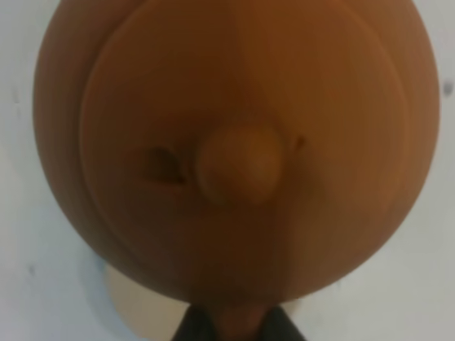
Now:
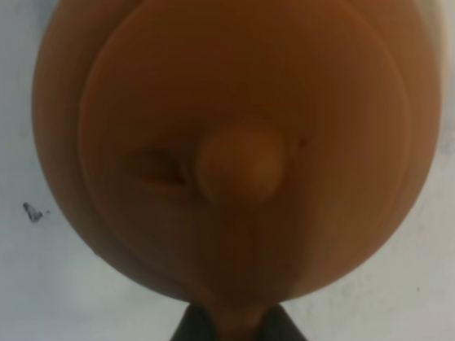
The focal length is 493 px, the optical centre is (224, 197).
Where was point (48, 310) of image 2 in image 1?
out of view
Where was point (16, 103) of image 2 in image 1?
[103, 292]
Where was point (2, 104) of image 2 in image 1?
[95, 294]
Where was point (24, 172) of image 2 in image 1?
[112, 328]
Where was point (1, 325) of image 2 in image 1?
out of view
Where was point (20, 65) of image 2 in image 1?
[102, 273]
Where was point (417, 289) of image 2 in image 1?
out of view
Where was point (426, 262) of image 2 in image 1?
[356, 338]
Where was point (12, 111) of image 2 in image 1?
[101, 297]
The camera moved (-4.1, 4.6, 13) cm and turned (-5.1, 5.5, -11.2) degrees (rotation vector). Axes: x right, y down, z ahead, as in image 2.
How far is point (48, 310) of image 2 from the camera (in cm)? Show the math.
Same point in image 1: out of view, so can't triangulate
Depth by eye: about 20.1 cm
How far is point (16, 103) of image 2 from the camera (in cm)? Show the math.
Same point in image 1: (103, 292)
Lens distortion: small
Corrected for the turn = (103, 292) rotated by (5.1, -5.5, 11.2) degrees = (41, 219)
Disparity in y = 219 - 103 = 116 px
Pixels from centre = 219 - 197 = 22 px
Depth = (focal length * move down - pixels from centre * move ahead) / disparity = (493 * 4.6 - 22 * 13) / 116 = (2267.8 - 286) / 116 = 1981.8 / 116 = 17.1 cm
